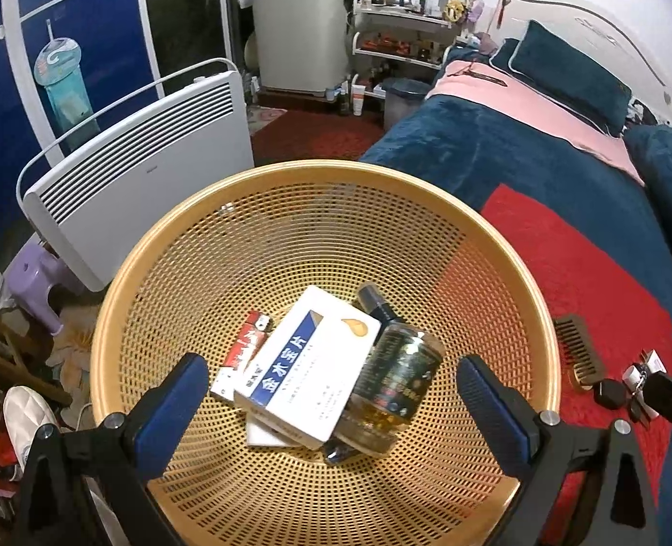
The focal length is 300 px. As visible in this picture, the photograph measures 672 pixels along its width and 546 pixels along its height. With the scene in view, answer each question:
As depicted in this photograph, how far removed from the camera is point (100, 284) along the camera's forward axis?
0.722m

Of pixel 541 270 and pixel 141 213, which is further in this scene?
pixel 141 213

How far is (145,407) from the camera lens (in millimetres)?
68

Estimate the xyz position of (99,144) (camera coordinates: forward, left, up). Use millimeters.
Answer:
(516, 589, 320)

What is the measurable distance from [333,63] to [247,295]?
158.2cm

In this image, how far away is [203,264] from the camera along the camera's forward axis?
0.200 m

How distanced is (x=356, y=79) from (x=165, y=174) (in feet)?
4.068

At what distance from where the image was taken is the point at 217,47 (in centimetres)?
130.6

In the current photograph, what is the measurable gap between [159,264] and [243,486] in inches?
6.07

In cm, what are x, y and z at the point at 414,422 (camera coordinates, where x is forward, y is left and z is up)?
(20.0, -5.9, -11.3)

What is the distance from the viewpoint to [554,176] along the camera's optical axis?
0.462 m

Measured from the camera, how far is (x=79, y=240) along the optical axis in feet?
1.948

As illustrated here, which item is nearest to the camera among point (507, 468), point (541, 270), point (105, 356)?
point (507, 468)

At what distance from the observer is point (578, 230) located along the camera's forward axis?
1.193 feet

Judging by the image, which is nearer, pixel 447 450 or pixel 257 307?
pixel 447 450

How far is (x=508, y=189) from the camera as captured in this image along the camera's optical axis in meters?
0.395

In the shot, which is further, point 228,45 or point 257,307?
point 228,45

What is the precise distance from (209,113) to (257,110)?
98.3 cm

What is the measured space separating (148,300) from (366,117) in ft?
5.441

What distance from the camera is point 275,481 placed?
0.537 ft

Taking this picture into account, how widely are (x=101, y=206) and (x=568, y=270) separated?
1.009m

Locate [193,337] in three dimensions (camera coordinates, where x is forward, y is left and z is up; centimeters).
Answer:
(19.7, 10.5, -4.8)

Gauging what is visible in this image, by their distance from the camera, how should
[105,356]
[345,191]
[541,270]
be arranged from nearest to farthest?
[105,356] < [345,191] < [541,270]
